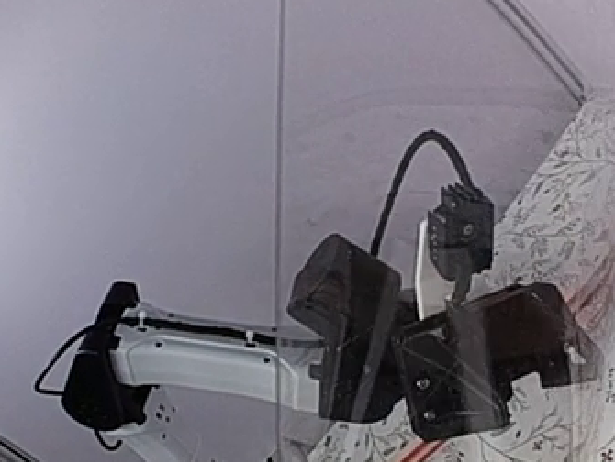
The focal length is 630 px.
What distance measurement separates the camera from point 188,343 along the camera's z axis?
0.503m

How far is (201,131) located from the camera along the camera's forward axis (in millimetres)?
825

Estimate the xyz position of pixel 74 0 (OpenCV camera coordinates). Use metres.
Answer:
(-0.303, -0.304, 0.745)

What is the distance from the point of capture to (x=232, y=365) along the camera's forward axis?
1.628 ft

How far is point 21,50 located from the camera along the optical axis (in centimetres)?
74.4

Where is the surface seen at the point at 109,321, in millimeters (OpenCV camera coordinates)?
(-172, 79, 520)

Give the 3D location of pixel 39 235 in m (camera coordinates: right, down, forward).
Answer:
(-0.367, 0.005, 0.805)

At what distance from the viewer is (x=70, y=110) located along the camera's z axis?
778 millimetres

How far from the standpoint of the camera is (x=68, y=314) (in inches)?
33.02

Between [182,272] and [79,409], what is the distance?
34.7cm

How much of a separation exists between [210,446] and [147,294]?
0.927 ft

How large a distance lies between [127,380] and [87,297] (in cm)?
35.9

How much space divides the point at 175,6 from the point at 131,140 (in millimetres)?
188

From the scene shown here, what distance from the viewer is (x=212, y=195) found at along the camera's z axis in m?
0.848

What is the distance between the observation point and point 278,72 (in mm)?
791

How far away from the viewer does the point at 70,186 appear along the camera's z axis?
801 mm
